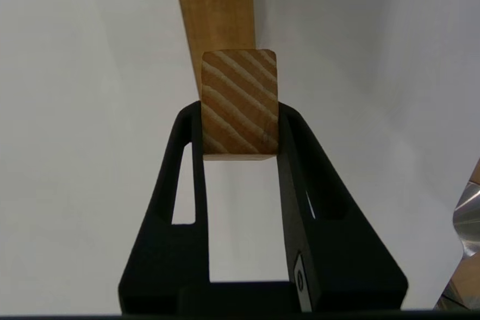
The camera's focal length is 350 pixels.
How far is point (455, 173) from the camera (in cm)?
24.4
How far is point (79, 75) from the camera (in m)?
0.221
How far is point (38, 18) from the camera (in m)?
0.200
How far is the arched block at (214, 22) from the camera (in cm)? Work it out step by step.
Actual size ≈ 2.9 cm
Edges: (184, 26), (254, 18)
Size in the image = √((254 − 184)² + (26 − 18)²) = 70 px
Distance from the camera = focal length × actual size / size in the image = 350 × 2.9 / 70 = 14.5 cm
